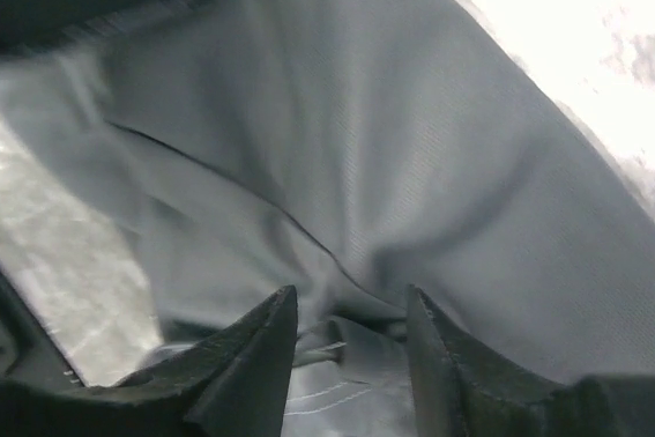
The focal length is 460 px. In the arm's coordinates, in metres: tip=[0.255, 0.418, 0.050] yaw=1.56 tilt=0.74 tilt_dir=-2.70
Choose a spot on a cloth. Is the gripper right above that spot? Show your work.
Cloth: pixel (329, 135)
Going straight down, the gripper lands at: (382, 272)
Gap right in the image ≈ -0.021 m
Gap up in the image ≈ 0.052 m
Image right, in the arm's axes = (cos(yaw), sin(yaw)) = (cos(1.56), sin(1.56)) = (0.011, 1.000)
Image up, in the arm's axes = (-sin(yaw), cos(yaw)) = (-1.000, 0.011)
Move = gap right × image right + gap up × image up = -0.021 × (0.011, 1.000) + 0.052 × (-1.000, 0.011) = (-0.052, -0.020) m
Goal = tip + move = (0.255, 0.418) + (-0.052, -0.020) = (0.203, 0.398) m
Distance to move = √((-0.052)² + (-0.020)²) = 0.056 m
Lined up (within 0.02 m)? 0.056 ≥ 0.02, so no
